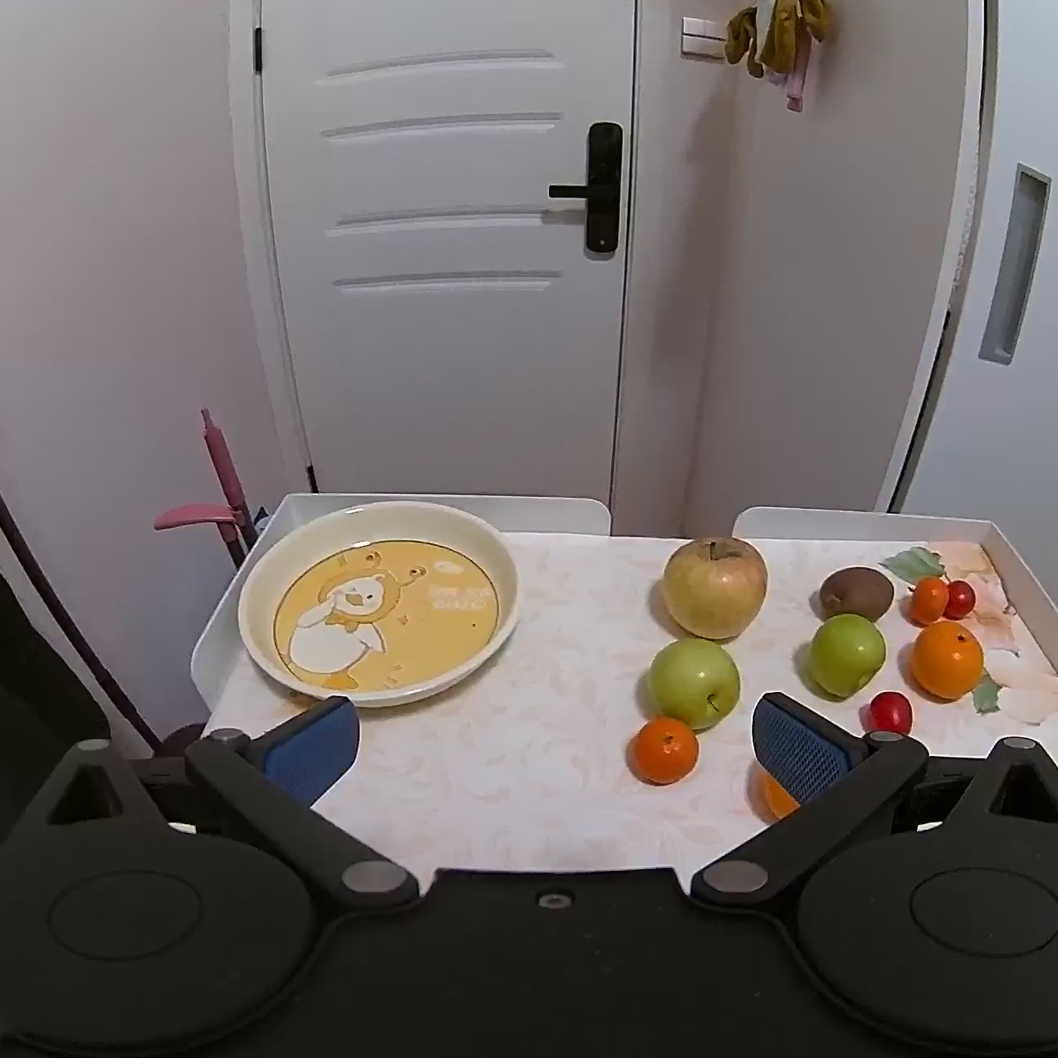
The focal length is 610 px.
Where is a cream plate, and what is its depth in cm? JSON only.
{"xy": [379, 606], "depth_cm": 43.4}
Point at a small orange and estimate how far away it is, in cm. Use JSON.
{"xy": [949, 657], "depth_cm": 36.0}
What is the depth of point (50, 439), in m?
0.620
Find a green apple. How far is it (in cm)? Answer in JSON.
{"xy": [693, 680], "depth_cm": 34.0}
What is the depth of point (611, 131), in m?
0.972
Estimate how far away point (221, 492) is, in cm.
114.8
